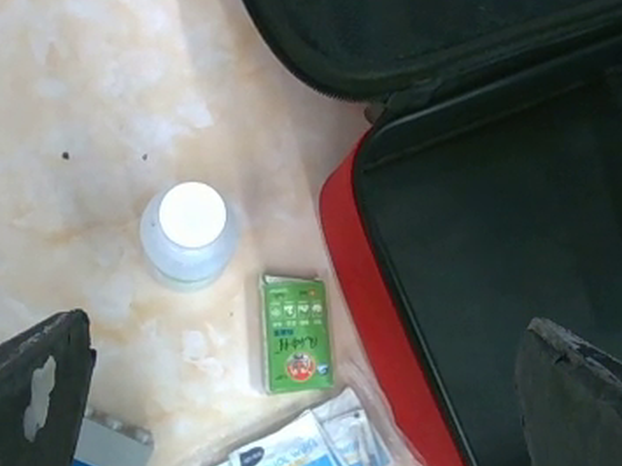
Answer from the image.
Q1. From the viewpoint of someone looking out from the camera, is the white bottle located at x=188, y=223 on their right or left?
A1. Left.

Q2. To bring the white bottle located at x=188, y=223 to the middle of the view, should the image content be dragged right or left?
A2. Right.

